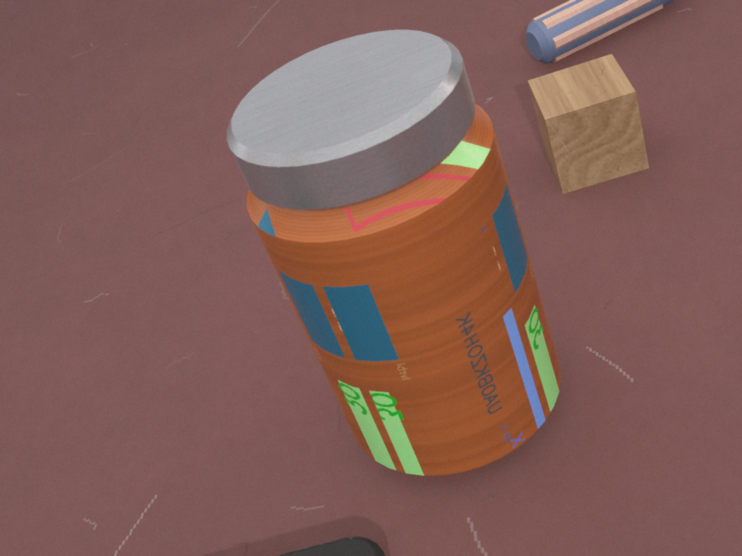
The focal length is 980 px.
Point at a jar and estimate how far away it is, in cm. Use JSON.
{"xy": [400, 248], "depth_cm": 20.9}
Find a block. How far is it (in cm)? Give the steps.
Pixel: (589, 123)
Endpoints: (573, 66), (608, 180)
Size in pixels = sqrt((608 - 573)^2 + (180 - 66)^2) = 119 px
Physical size: about 4.2 cm
Depth = focal length * physical size / size in pixels = 980 * 4.2 / 119 = 34.6 cm
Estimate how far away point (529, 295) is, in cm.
24.1
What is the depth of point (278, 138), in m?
0.21
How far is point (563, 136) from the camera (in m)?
0.33
